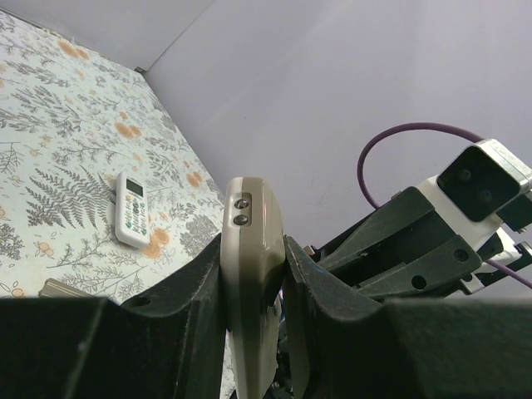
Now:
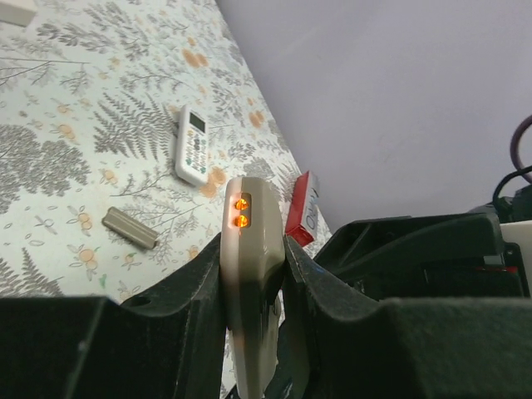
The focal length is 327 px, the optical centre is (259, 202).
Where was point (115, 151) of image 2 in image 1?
[51, 223]
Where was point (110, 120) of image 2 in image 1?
[44, 194]
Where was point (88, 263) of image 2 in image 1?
hidden
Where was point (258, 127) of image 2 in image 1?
[197, 187]
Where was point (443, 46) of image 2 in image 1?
[348, 101]
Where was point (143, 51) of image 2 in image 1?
[75, 127]
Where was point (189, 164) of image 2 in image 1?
[129, 227]
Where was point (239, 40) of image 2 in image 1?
[170, 110]
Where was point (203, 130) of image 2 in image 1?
[141, 195]
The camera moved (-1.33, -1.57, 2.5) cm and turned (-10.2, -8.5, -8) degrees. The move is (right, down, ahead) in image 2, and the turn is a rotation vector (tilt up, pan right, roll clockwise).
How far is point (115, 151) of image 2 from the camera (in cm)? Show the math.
Match in image 1: (51, 223)
Lens distortion: small
Without the rotation = (51, 223) rotated by (10.2, 8.5, 8) degrees = (115, 141)
Parallax in y = 141 - 151 = -10 px
Pixels from centre = 141 - 202 = -61 px
Depth = (focal length · move down - pixels from centre · move ahead) / parallax = (327 · (-1.57) - (-61) · 2.5) / (-10) = (-513.39 - (-152.5)) / (-10) = -360.89 / (-10) = 36.1 cm
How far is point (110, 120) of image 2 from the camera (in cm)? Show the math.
Match in image 1: (44, 194)
Lens distortion: small
Without the rotation = (44, 194) rotated by (10.2, 8.5, 8) degrees = (110, 113)
Parallax in y = 113 - 120 = -7 px, too small to triangulate
Estimated depth ≈ 37.8 cm
